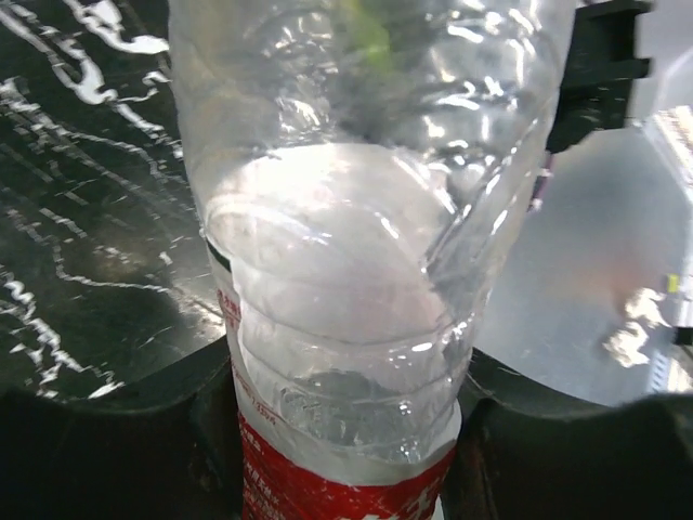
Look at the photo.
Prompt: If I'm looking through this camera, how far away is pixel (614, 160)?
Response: 22.5 inches

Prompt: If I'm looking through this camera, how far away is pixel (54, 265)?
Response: 9.1 inches

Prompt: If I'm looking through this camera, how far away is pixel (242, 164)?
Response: 2.7 inches

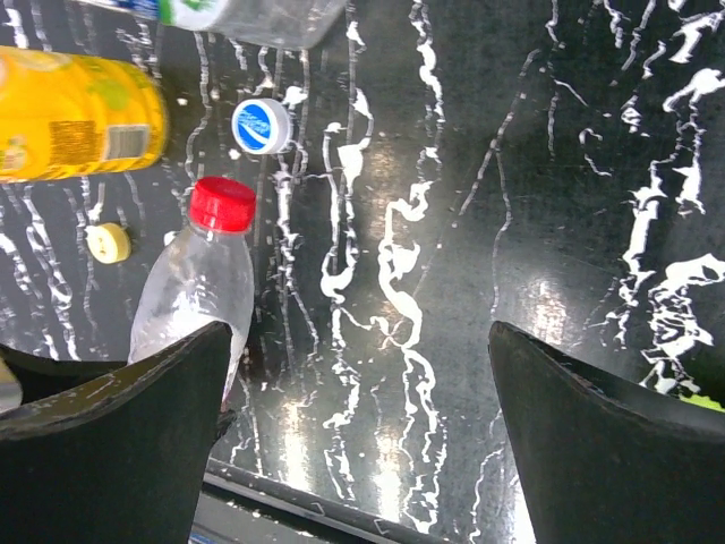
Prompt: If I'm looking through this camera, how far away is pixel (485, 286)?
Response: 9.3 inches

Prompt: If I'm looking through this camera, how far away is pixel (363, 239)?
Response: 10.1 inches

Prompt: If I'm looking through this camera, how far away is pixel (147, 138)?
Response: 10.8 inches

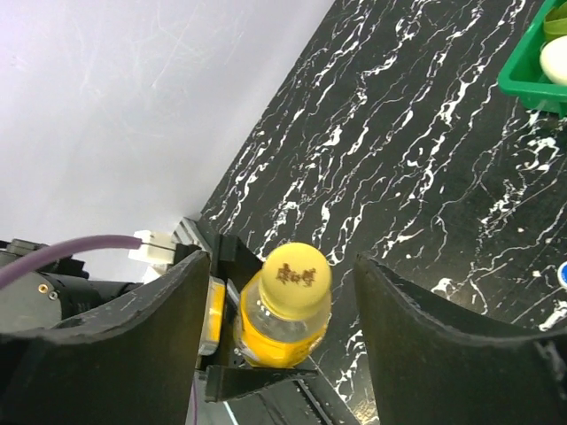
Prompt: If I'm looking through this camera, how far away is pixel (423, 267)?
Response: 16.7 inches

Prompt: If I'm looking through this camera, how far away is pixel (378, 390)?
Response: 4.3 inches

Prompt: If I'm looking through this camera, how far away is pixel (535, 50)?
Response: 14.7 inches

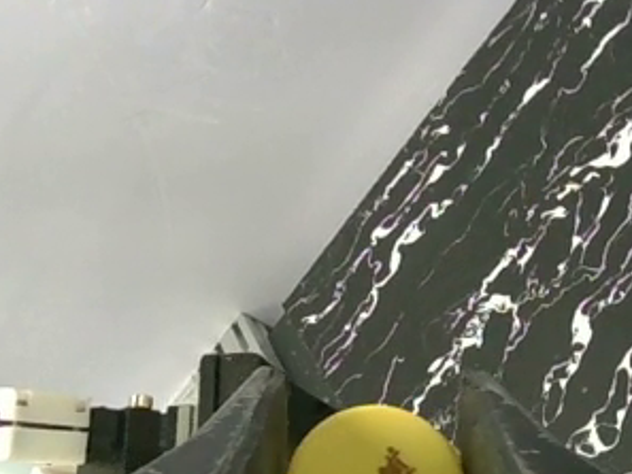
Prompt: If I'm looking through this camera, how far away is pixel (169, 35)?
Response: 29.2 inches

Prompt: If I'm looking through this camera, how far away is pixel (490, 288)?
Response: 24.1 inches

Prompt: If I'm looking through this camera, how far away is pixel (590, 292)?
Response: 21.2 inches

